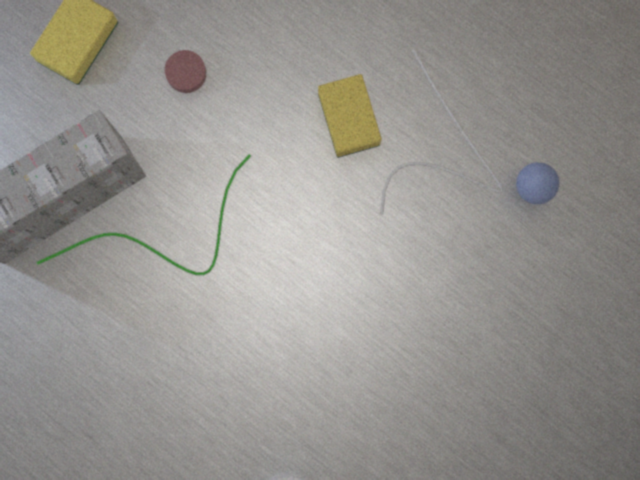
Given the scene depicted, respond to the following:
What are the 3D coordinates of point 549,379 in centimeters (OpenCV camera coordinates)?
(30.5, 18.6, 128.0)

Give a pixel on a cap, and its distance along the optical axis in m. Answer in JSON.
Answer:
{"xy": [185, 71], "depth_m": 1.312}

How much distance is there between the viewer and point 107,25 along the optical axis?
51.45 inches

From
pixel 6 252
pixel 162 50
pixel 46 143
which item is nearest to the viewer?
pixel 46 143

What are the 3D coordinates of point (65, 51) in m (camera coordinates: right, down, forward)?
(-0.343, -0.254, 1.296)

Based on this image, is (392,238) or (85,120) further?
(392,238)

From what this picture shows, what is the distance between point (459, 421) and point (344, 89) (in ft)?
1.536

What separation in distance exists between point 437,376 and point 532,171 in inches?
11.76

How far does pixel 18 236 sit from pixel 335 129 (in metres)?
0.433

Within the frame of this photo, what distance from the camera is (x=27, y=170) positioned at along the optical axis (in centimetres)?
116.9

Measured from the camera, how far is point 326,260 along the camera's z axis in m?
1.298

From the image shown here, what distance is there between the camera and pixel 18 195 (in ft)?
3.823

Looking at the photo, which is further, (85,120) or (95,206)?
(95,206)

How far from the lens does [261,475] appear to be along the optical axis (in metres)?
1.260

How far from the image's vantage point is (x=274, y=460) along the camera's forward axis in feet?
4.143

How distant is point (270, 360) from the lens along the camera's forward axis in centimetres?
128.0

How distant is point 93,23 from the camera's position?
1.302 meters

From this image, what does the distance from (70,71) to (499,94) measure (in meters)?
0.586
